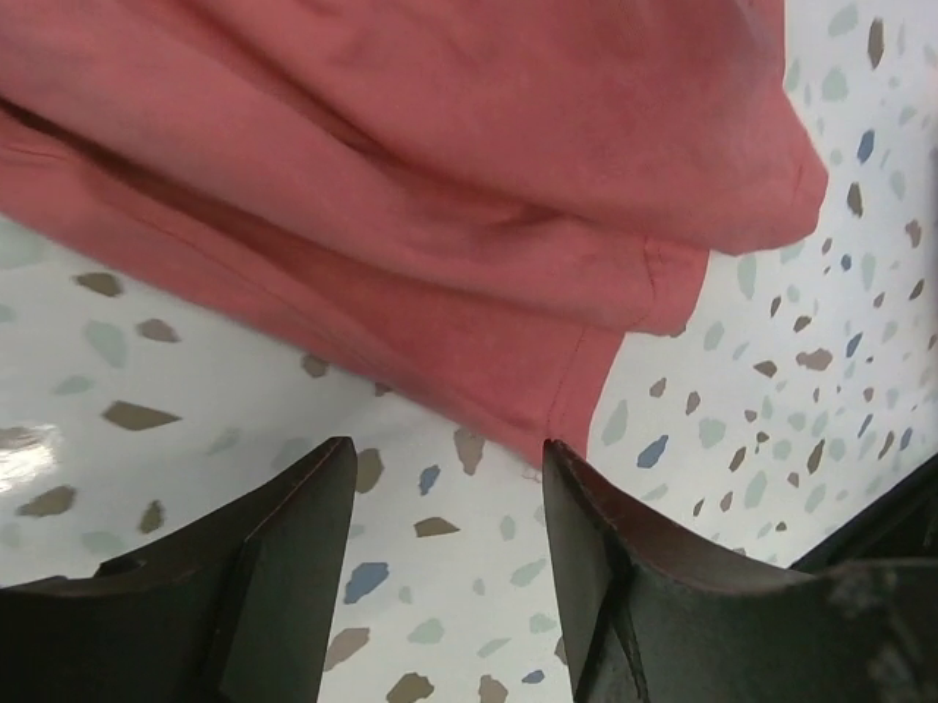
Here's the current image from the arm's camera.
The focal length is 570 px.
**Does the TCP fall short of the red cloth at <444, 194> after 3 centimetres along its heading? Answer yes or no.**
Yes

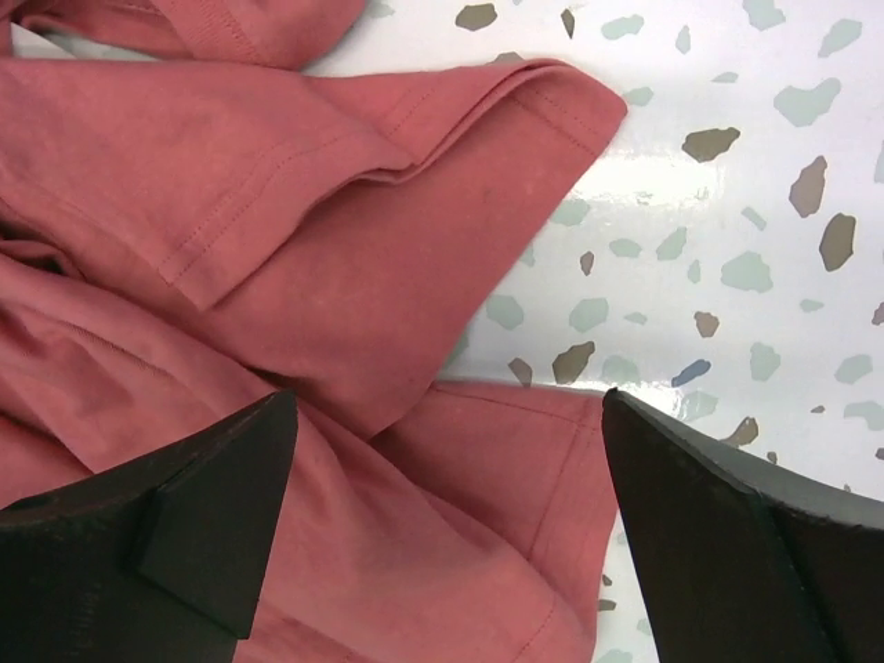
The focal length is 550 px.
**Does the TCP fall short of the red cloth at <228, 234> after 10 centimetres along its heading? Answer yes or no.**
No

